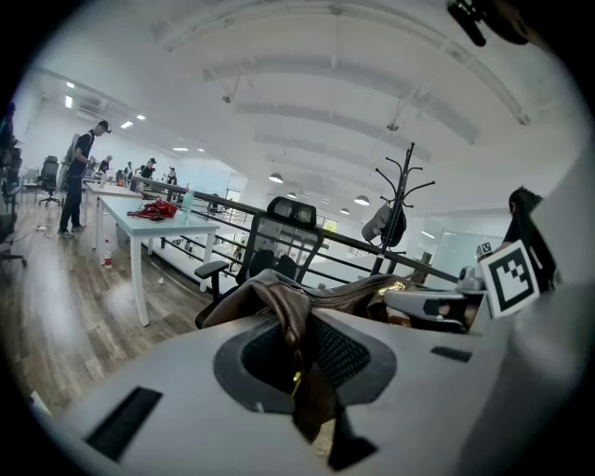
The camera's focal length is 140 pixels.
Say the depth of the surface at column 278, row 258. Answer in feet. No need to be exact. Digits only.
3
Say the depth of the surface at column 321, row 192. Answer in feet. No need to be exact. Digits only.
18
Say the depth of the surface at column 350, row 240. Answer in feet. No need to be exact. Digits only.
4
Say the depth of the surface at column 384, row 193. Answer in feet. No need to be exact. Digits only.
14
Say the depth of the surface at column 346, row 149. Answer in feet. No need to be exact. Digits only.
12
